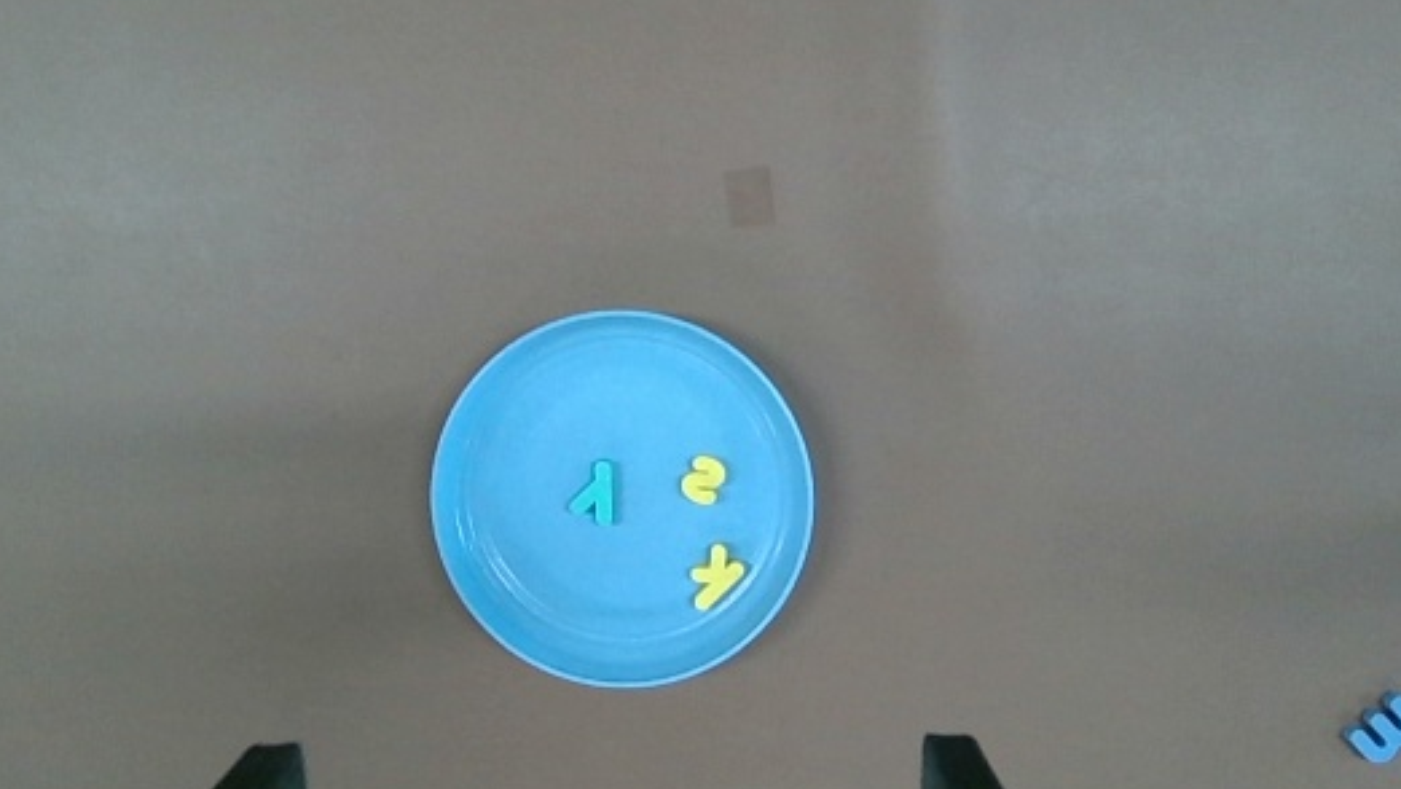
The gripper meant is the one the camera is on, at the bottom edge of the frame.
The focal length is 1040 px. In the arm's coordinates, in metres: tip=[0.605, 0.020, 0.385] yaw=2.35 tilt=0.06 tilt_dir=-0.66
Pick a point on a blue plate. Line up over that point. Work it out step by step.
Blue plate: at (618, 473)
Where the gripper would land: (707, 414)
Error right in the image ≈ -0.048 m
Error up in the image ≈ -0.031 m
Image right, in the arm's axes = (cos(yaw), sin(yaw)) = (cos(2.35), sin(2.35)) = (-0.703, 0.711)
Image up, in the arm's axes = (-sin(yaw), cos(yaw)) = (-0.711, -0.703)
Move = error right × image right + error up × image up = -0.048 × (-0.703, 0.711) + (-0.031) × (-0.711, -0.703) = (0.056, -0.012) m
Goal = tip + move = (0.605, 0.020) + (0.056, -0.012) = (0.661, 0.008) m
Distance to move = √(0.056² + (-0.012)²) = 0.057 m
Lined up to begin with (within 0.02 m)? 0.057 ≥ 0.02, so no
